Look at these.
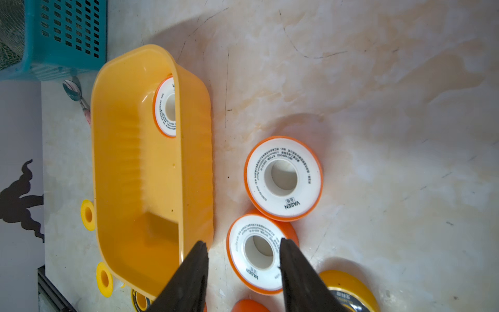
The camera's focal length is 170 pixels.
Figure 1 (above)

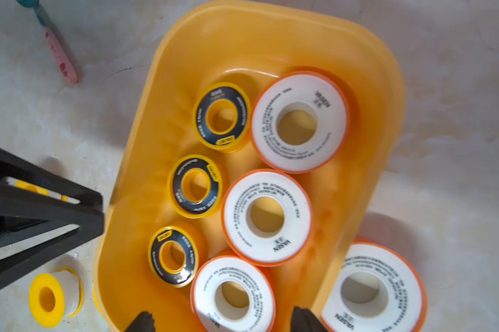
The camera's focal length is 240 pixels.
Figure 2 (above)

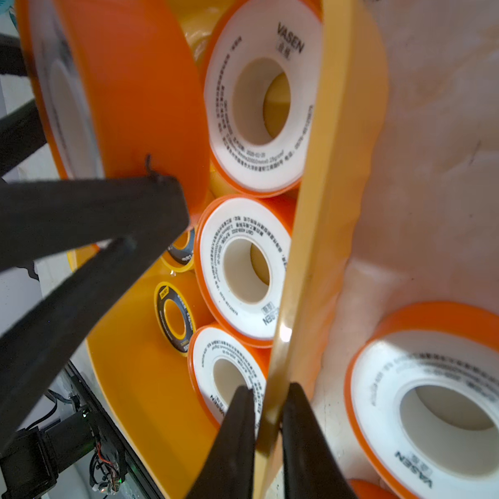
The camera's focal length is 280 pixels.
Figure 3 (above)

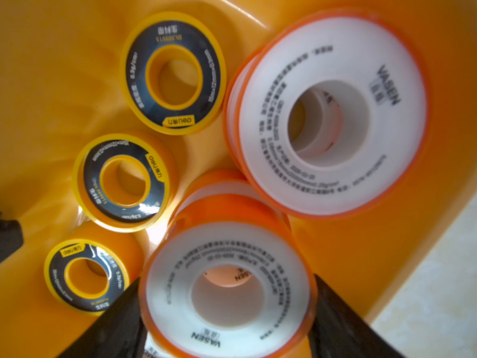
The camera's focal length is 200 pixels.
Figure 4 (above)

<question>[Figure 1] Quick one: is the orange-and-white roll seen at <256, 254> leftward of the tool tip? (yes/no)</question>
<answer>No</answer>
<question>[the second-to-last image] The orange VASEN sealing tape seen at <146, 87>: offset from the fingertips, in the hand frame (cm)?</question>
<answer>Left: 3.0 cm, then up: 8.9 cm, then forward: 1.3 cm</answer>
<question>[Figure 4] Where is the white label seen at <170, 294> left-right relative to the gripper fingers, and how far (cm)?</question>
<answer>Left: 2.6 cm</answer>
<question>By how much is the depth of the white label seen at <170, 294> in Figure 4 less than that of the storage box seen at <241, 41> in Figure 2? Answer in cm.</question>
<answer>9.8 cm</answer>
